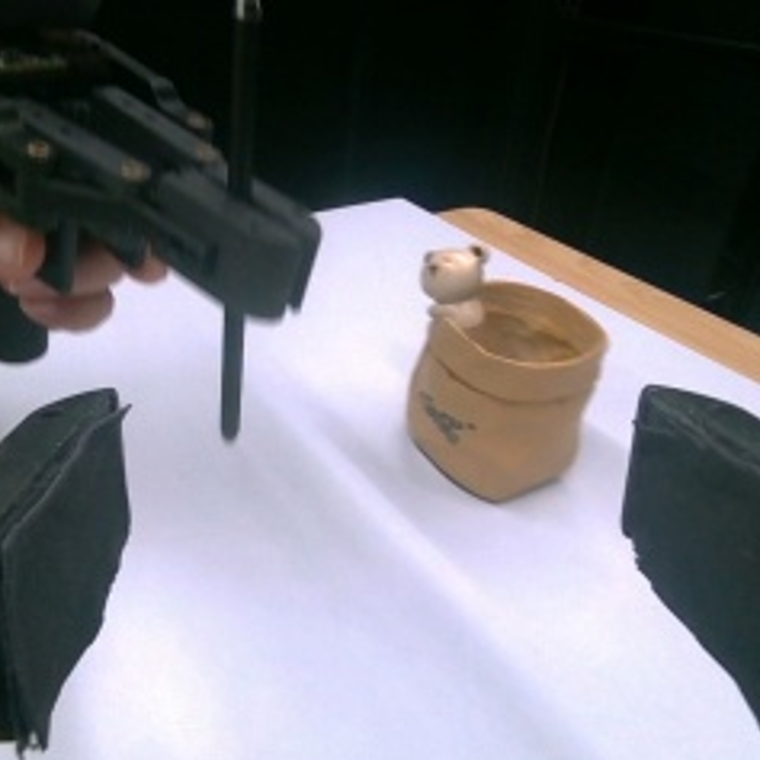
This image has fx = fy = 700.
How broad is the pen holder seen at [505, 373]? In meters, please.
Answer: 0.076 m
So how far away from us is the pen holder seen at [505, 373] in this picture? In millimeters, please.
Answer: 283 mm
